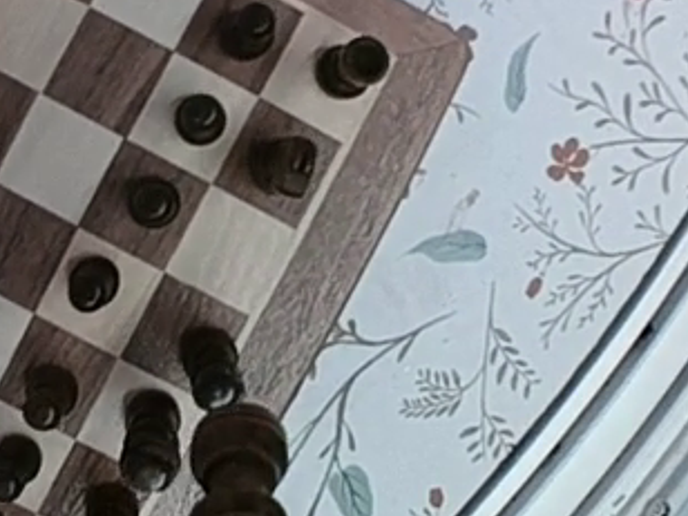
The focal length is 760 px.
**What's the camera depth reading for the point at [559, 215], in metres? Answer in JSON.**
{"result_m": 0.284}

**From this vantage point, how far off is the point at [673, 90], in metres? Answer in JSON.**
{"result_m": 0.291}

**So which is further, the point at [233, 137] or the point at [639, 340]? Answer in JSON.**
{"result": "point at [639, 340]"}

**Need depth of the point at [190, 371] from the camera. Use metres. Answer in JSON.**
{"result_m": 0.220}

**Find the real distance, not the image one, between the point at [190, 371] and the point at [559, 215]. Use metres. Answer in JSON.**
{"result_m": 0.150}

